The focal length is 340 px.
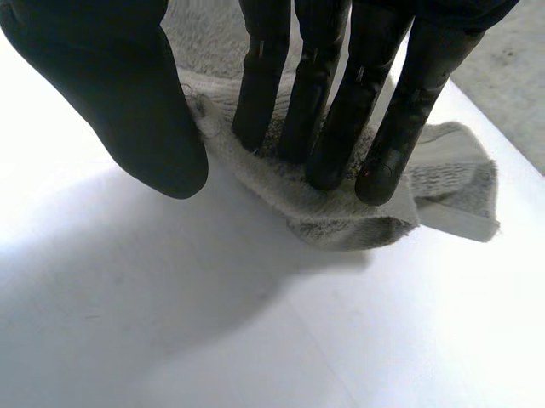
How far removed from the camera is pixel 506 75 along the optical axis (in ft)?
1.668

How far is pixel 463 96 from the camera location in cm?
53.8

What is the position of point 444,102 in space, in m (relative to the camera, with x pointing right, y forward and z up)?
(0.257, 0.488, 0.145)

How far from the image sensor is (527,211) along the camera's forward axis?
16.27 inches

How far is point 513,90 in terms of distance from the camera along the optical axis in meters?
0.509

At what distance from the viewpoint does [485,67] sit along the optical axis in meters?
0.523

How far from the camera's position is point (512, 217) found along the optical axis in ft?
1.272

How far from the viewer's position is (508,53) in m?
0.499

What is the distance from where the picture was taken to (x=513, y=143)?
0.527 m

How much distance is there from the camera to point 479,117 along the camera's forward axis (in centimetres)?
52.2
